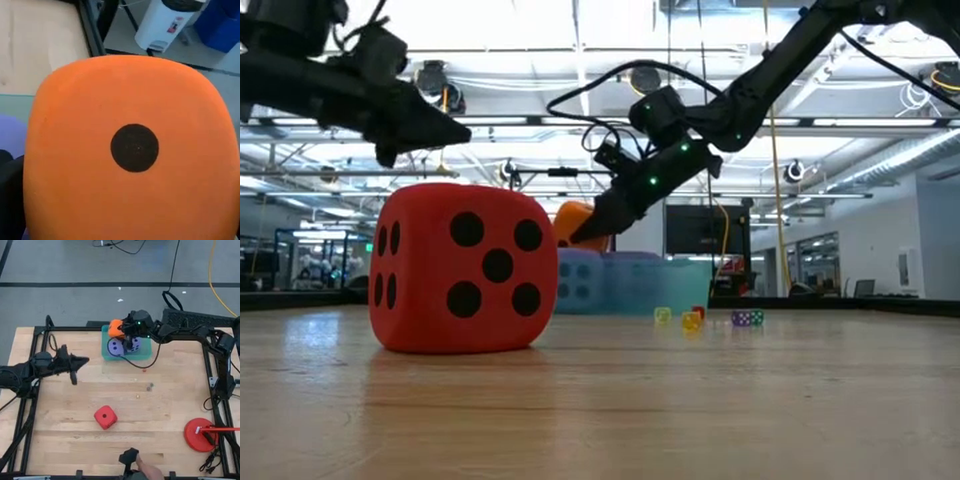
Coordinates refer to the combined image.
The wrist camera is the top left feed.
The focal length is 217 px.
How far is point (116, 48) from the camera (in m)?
2.13
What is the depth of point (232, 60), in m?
2.83
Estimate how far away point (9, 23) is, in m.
0.33
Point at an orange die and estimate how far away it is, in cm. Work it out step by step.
Position in the image: (135, 147)
Edges: (26, 147), (237, 147)
Size in pixels = 237 - 26 = 211 px
Actual size ≈ 7.2 cm
Distance from the camera = focal length × actual size / size in pixels = 217 × 7.2 / 211 = 7.4 cm
